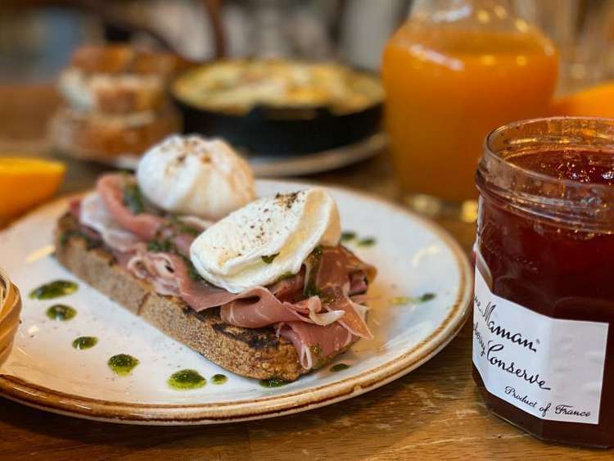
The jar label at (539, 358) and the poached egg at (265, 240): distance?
Straight line: 13.0 centimetres.
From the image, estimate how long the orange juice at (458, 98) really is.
I'd say 10.9 centimetres.
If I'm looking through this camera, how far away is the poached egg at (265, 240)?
Its depth is about 48.7 centimetres.
